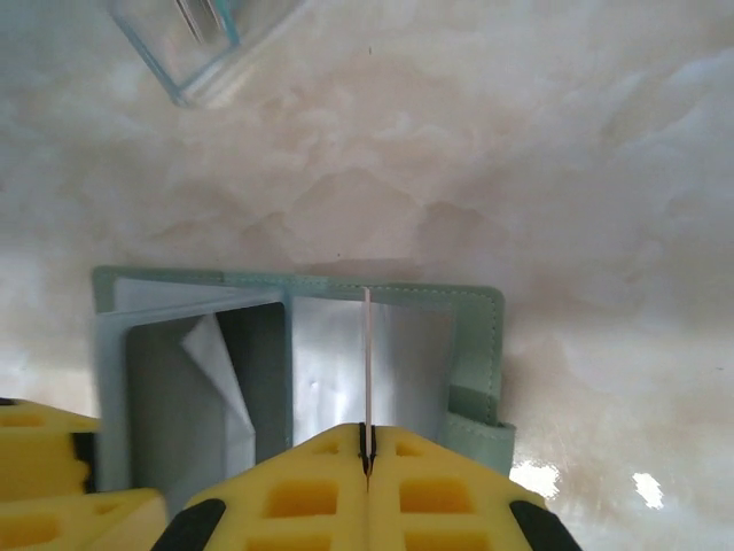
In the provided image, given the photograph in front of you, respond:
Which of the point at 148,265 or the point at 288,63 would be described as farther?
the point at 148,265

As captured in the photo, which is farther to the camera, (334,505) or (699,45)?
(699,45)

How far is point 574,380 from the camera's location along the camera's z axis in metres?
0.144

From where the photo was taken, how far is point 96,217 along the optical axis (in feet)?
0.608

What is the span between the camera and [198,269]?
0.575ft

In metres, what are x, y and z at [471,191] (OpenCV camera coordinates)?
(0.034, -0.029, 0.147)

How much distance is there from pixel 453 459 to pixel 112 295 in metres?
0.165

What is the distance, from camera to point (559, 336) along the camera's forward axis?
0.144 metres

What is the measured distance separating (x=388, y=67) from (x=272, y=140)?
48 mm

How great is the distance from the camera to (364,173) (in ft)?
0.510

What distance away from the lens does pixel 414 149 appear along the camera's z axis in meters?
0.150

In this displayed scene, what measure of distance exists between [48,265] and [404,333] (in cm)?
15.8

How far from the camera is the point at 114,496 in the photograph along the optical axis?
0.100 m

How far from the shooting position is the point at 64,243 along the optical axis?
0.191 m

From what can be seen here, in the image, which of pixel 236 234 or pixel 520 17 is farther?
pixel 236 234

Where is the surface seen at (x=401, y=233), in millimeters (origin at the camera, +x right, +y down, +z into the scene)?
(12, -16, 154)

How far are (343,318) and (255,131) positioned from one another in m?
0.075

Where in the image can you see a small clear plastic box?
(195,40)
